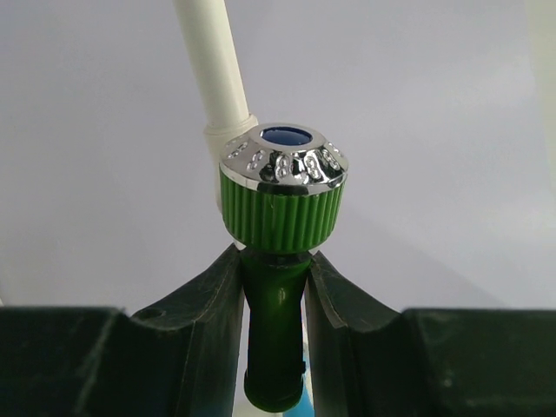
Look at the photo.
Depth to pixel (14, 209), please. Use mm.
The depth is 488 mm.
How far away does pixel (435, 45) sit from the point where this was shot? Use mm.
554 mm.
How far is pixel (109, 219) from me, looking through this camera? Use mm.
I'd say 513 mm.
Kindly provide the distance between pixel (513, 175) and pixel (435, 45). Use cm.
approx 27.4 cm
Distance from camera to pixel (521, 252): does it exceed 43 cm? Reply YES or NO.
YES
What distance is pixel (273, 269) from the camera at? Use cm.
Pixel (273, 269) sits about 10.8 cm away.
